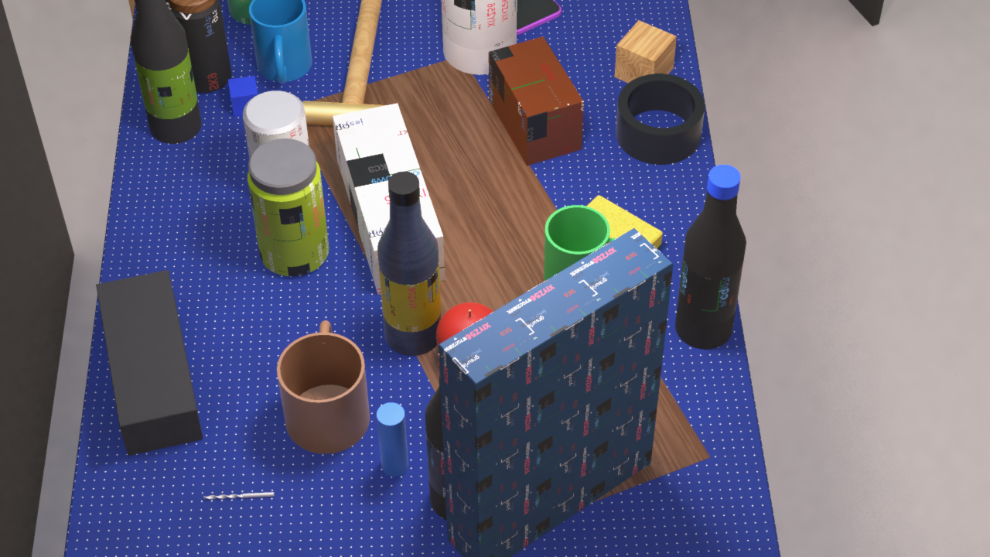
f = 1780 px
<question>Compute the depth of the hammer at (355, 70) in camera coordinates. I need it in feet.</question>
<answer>6.8 ft</answer>
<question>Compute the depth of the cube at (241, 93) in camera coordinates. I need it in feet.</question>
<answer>6.7 ft</answer>
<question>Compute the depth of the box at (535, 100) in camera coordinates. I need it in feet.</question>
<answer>6.5 ft</answer>
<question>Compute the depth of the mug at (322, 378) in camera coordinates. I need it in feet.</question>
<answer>5.9 ft</answer>
